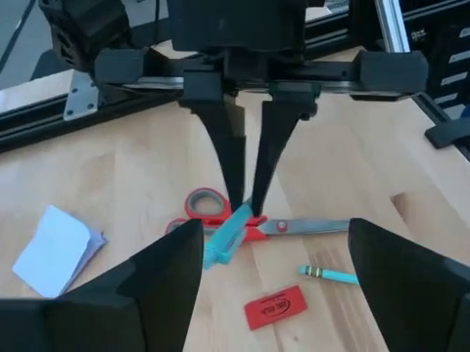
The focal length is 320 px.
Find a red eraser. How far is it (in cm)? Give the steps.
Location: (282, 304)
Endpoints: (247, 317), (303, 296)
Size in pixels = sqrt((303 - 247)**2 + (317 - 296)**2) = 60 px
True size ~ 4.9 cm
Depth = focal length * true size / size in pixels = 320 * 4.9 / 60 = 26.1 cm
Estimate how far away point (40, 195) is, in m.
0.39
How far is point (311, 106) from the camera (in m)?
0.17
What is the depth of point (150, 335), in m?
0.07
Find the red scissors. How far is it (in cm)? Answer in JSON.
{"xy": [262, 228], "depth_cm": 30.1}
